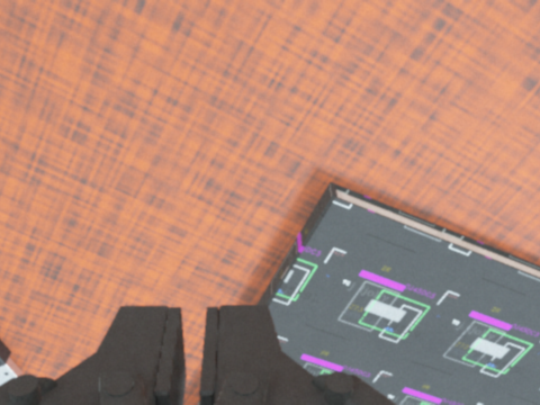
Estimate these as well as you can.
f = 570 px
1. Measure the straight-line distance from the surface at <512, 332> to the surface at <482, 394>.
0.039 metres
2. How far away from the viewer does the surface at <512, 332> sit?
0.240 metres
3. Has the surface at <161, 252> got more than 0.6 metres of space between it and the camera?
No
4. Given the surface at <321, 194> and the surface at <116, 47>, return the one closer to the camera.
The surface at <116, 47>
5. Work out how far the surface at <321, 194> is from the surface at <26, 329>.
0.145 metres
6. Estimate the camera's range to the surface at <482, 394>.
0.261 metres
